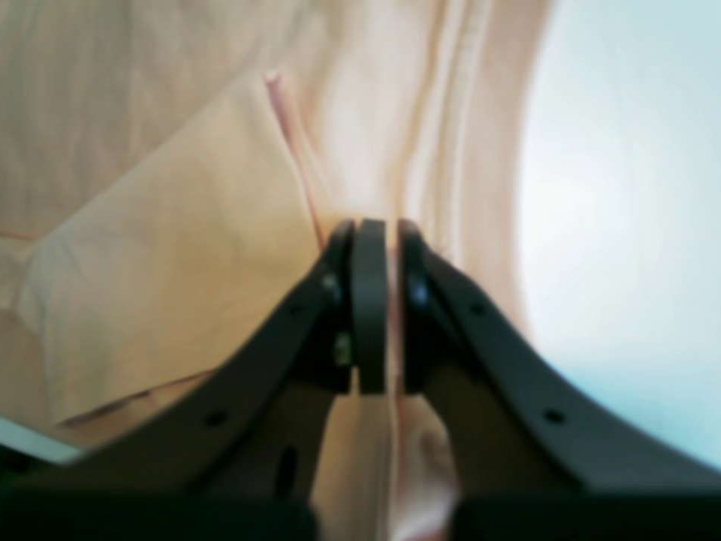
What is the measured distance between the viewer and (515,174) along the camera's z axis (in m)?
0.129

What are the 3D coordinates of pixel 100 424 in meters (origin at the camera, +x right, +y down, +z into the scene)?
(-0.107, 0.063, 0.177)

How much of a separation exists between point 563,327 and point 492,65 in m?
0.086

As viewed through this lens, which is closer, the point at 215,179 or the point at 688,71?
the point at 688,71

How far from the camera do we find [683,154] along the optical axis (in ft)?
0.376

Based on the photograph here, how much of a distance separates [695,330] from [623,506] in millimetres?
105

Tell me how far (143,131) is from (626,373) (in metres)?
0.206

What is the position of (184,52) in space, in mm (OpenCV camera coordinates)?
(-74, -92, 178)

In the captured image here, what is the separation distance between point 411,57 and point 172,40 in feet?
0.355

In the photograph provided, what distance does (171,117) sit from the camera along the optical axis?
0.181m

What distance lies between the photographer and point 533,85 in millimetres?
127

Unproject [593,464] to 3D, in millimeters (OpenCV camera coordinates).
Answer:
(29, 24, 49)

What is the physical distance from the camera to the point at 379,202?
0.140 metres

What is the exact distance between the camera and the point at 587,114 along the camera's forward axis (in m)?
0.123

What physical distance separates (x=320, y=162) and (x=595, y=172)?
0.090m

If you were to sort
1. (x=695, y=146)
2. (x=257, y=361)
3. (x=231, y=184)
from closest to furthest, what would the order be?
(x=257, y=361) < (x=695, y=146) < (x=231, y=184)

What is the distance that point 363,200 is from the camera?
14.2 cm

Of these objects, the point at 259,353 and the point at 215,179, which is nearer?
the point at 259,353

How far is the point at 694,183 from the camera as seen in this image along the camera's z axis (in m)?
0.114

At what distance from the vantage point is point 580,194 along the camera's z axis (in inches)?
4.83

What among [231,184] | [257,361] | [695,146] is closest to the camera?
[257,361]

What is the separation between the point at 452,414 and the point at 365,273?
36mm

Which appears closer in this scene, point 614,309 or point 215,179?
point 614,309
